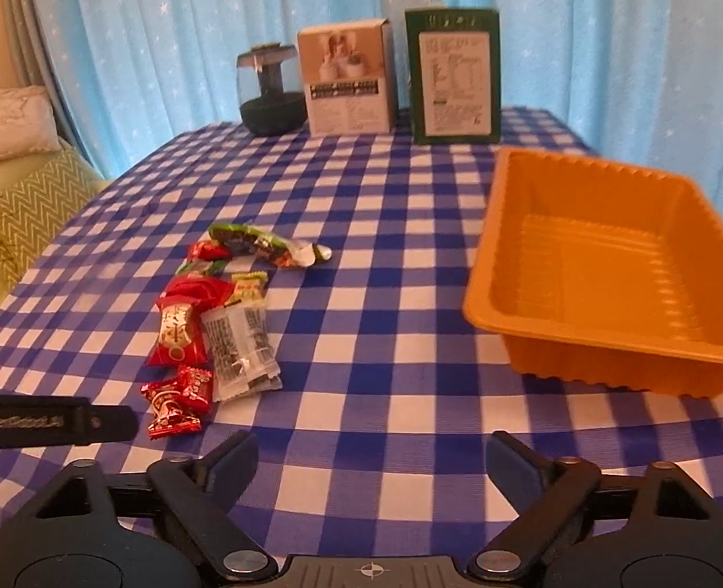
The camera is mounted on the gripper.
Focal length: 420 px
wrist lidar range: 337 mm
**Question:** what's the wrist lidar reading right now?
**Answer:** It reads 337 mm.

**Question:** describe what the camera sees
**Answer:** A blue and white checkered table holds a pile of small wrapped packets, an orange bin, two boxes and a dark container with a clear upper part, with light blue curtains behind and black gripper parts in the foreground.

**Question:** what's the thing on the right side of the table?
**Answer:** It's an empty orange plastic bin with a ridged rim.

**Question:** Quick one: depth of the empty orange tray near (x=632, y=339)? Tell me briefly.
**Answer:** The depth of the empty orange tray near (x=632, y=339) is 18.7 centimetres.

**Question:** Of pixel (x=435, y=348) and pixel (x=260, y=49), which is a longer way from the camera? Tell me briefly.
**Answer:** Out of pixel (x=435, y=348) and pixel (x=260, y=49), the one further from the camera is pixel (x=260, y=49).

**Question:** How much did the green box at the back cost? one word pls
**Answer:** Unknown

